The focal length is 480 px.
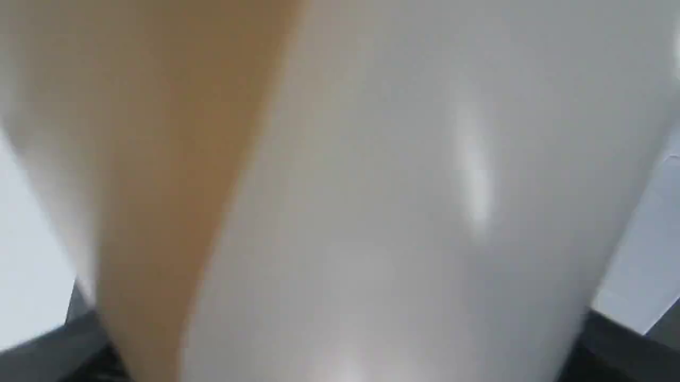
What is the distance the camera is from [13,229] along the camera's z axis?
1.207 ft

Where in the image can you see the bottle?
(404,202)

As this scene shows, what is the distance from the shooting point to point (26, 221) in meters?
0.38

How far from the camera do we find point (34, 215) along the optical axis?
0.39 meters

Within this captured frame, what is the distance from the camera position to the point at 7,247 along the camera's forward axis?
371 millimetres

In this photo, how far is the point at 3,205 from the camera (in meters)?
0.34
